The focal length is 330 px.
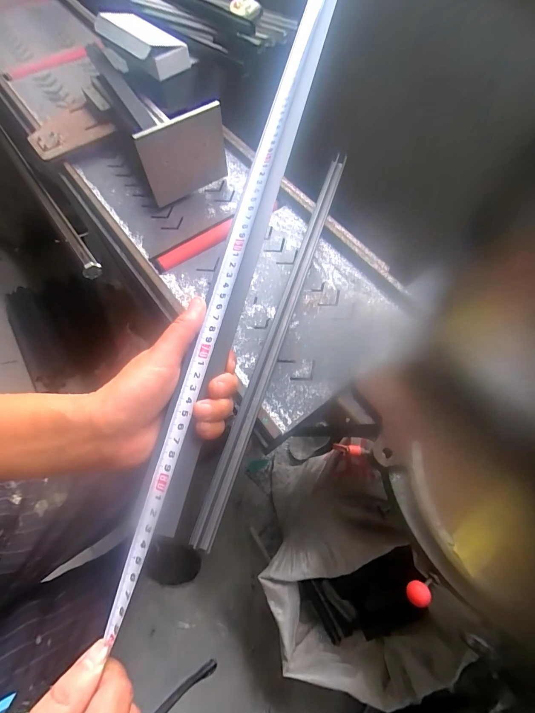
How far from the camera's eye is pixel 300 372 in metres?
0.577

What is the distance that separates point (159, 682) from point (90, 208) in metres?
1.221

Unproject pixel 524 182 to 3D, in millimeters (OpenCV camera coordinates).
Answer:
(469, -318, 597)

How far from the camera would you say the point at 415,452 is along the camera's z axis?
51.6 centimetres

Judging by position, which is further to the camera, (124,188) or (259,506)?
(259,506)

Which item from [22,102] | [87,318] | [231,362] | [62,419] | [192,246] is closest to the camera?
[62,419]

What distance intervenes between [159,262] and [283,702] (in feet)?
3.896

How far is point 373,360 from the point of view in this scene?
0.589 m

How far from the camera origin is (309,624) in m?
0.776

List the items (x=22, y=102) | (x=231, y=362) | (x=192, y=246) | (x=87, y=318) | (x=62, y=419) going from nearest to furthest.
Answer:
(x=62, y=419)
(x=231, y=362)
(x=192, y=246)
(x=22, y=102)
(x=87, y=318)

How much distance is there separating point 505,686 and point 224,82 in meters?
1.795

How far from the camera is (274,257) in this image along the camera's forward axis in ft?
2.264

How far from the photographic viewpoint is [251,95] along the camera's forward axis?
88.2 cm

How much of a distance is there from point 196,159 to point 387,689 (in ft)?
3.949

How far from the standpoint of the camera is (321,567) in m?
0.698

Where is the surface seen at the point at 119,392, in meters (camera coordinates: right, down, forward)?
(-0.101, 0.024, 0.222)

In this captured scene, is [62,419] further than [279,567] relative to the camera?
No

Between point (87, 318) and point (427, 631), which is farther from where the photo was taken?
point (87, 318)

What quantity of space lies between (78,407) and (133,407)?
0.123ft

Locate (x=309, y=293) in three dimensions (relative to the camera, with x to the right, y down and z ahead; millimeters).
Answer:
(83, -124, 644)

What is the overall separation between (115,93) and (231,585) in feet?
4.526

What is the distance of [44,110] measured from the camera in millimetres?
938

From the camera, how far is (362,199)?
1.113 m
